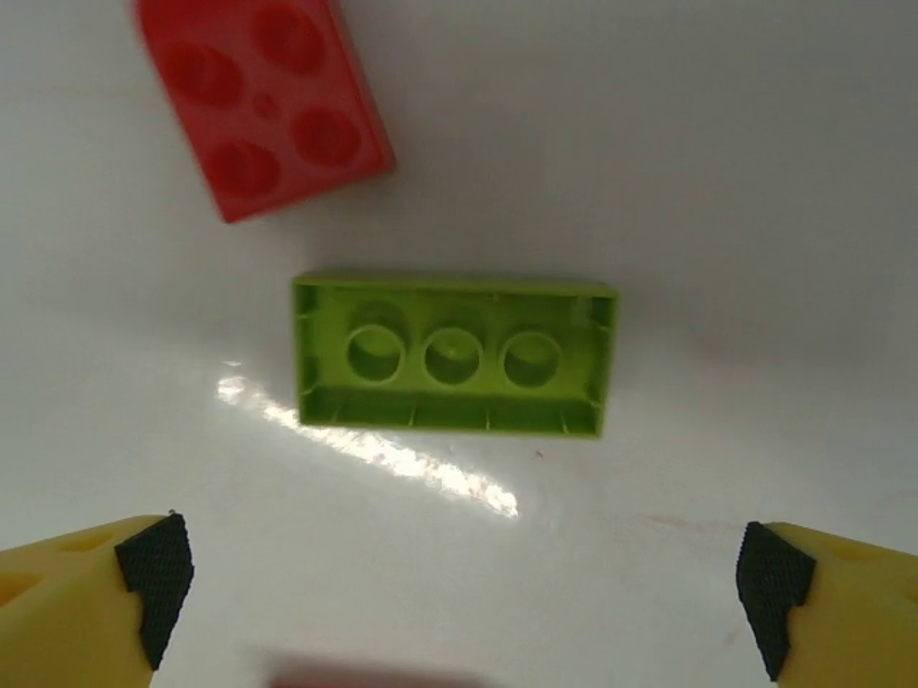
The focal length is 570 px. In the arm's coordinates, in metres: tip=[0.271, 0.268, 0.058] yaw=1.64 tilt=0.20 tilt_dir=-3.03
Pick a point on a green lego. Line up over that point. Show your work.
Green lego: at (453, 356)
Going straight down, the gripper lands at: (465, 439)
Gap right in the image: about -0.003 m
Gap up in the image: about 0.023 m
Image right, in the arm's axes = (cos(yaw), sin(yaw)) = (cos(1.64), sin(1.64)) = (-0.069, 0.998)
Image up, in the arm's axes = (-sin(yaw), cos(yaw)) = (-0.998, -0.069)
Move = gap right * image right + gap up * image up = -0.003 * (-0.069, 0.998) + 0.023 * (-0.998, -0.069) = (-0.023, -0.005) m
New position = tip + move = (0.271, 0.268) + (-0.023, -0.005) = (0.248, 0.263) m
Length of the move = sqrt((-0.023)^2 + (-0.005)^2) = 0.024 m
Lined up already (within 0.02 m)? 0.024 >= 0.02, so no
